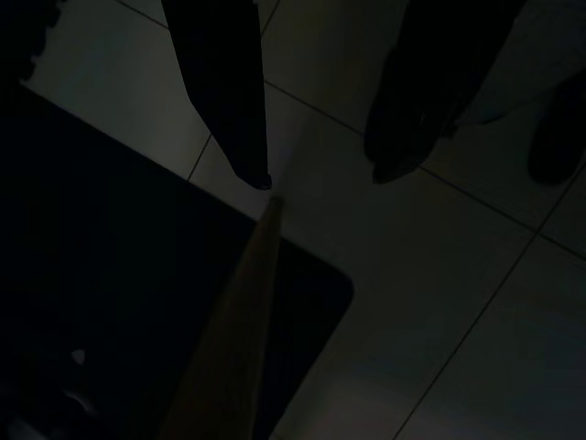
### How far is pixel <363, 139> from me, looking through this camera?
652 mm

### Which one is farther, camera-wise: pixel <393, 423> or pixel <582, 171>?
Pixel <393, 423>

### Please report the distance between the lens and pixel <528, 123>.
603 mm

